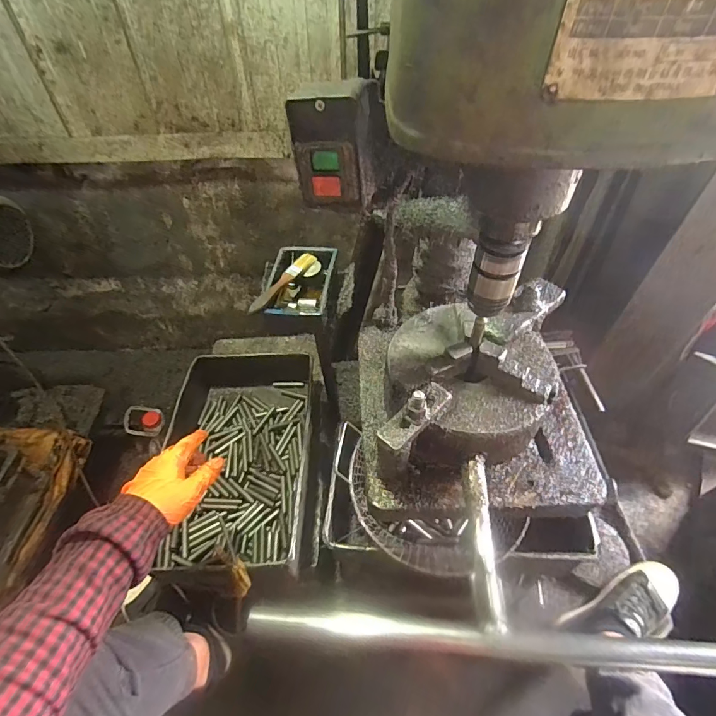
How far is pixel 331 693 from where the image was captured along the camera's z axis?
3.749 feet

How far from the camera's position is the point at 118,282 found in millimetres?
1627

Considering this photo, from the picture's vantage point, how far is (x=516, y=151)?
22.0 centimetres

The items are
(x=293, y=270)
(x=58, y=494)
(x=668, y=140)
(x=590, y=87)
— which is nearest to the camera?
(x=590, y=87)

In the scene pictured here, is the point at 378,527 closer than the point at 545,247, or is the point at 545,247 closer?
the point at 378,527

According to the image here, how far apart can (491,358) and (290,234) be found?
1092 mm

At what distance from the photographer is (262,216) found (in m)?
1.354

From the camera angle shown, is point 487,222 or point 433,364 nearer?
point 487,222

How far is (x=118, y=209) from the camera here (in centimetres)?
137.8

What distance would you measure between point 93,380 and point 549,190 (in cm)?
207.1

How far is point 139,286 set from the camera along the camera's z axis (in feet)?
5.359

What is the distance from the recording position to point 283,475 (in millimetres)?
868

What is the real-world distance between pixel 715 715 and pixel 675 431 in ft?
2.639

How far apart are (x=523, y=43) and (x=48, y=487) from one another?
1.254 meters

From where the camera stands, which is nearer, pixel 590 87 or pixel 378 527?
pixel 590 87

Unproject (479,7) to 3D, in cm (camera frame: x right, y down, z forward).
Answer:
(5.4, -15.6, 18.3)

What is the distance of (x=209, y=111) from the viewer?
1074 mm

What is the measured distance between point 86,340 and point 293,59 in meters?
1.475

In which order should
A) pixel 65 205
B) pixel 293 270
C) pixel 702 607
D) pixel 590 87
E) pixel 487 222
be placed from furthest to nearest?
1. pixel 65 205
2. pixel 702 607
3. pixel 293 270
4. pixel 487 222
5. pixel 590 87

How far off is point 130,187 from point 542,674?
71.52 inches

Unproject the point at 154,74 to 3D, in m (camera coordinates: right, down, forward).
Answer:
(-0.511, -0.713, 1.013)

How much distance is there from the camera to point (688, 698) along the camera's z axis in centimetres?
108.4

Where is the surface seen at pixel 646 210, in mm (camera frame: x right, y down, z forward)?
(758, -391, 1114)
